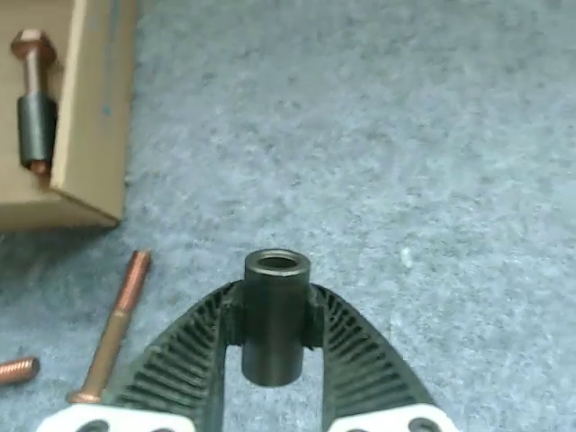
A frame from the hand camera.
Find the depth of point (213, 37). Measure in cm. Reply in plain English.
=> Looking through the camera, point (213, 37) is about 22.6 centimetres away.
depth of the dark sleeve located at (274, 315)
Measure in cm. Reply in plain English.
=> Measured from the camera, the dark sleeve located at (274, 315) is 11.2 centimetres away.
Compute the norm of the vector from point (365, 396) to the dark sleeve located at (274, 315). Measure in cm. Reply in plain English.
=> The segment joining point (365, 396) and the dark sleeve located at (274, 315) has a length of 3.7 centimetres.
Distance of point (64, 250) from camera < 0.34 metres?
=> Yes.
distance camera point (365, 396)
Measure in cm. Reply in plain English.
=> The camera sees point (365, 396) at a depth of 8.2 centimetres.
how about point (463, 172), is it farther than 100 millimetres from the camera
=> Yes.
